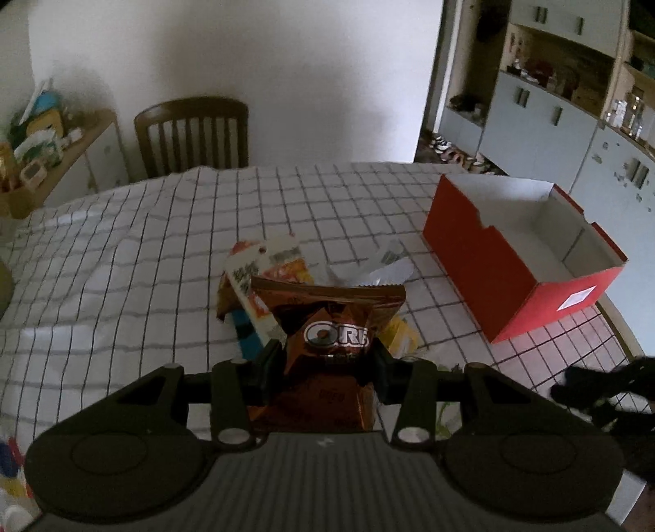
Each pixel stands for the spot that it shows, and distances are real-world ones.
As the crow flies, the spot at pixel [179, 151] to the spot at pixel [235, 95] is 0.300m.
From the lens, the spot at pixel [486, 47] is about 2.032m away.
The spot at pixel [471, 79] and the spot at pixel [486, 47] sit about 0.407m from each other.
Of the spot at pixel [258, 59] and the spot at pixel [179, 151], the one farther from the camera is the spot at pixel [179, 151].
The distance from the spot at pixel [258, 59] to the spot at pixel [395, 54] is 0.530m.
